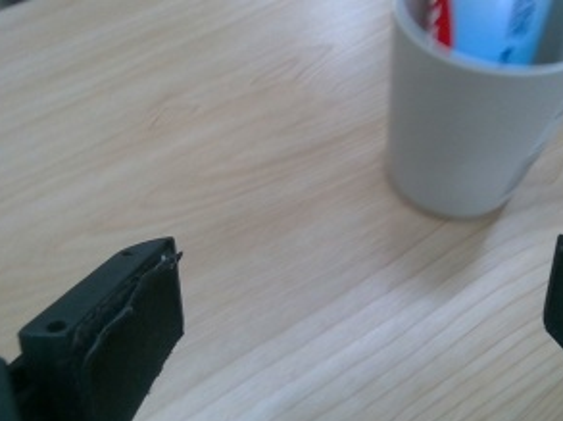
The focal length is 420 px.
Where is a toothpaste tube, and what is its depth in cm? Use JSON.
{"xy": [487, 29], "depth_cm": 15.0}
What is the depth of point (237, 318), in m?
0.20
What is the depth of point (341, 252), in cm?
20.8
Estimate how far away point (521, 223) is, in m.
0.21
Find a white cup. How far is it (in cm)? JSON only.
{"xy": [479, 110], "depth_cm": 14.6}
